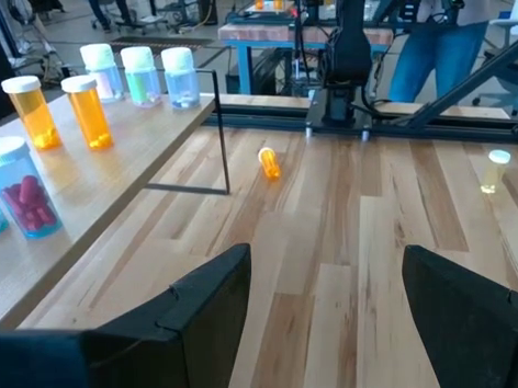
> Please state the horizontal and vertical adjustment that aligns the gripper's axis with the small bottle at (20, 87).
Move the gripper 25.3 cm to the left and 4.4 cm up.
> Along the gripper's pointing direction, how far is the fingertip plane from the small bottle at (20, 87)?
I'd say 22.0 cm.
